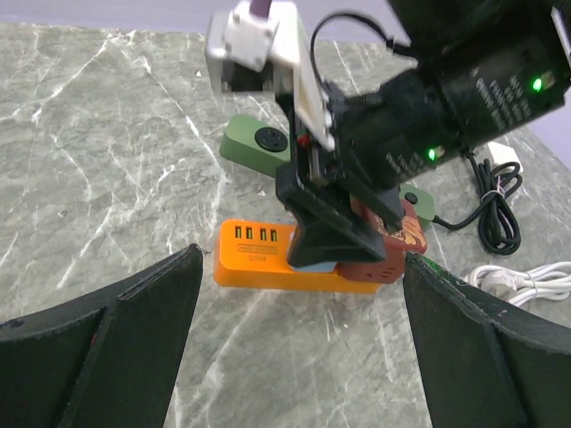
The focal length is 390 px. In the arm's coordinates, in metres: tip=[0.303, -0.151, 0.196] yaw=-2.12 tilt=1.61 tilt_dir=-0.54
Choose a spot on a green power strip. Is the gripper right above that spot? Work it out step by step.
Green power strip: pixel (253, 144)
Going straight down, the gripper lands at: (220, 397)
Offset right in the picture ≈ -0.014 m, ignoring height (the point only appears right of the landing spot because of the viewpoint)
Offset up in the picture ≈ 0.235 m
Picture right, in the arm's axes = (cos(yaw), sin(yaw)) = (cos(-2.12), sin(-2.12)) = (-0.522, -0.853)
Picture up, in the arm's axes = (-sin(yaw), cos(yaw)) = (0.853, -0.522)
Move = offset right · picture right + offset up · picture up = -0.014 · (-0.522, -0.853) + 0.235 · (0.853, -0.522) = (0.208, -0.111) m
New position = tip + move = (0.303, -0.151) + (0.208, -0.111) = (0.511, -0.262) m
Distance to move = √(0.208² + (-0.111)²) = 0.236 m
Lined up (within 0.02 m)? 0.236 ≥ 0.02, so no
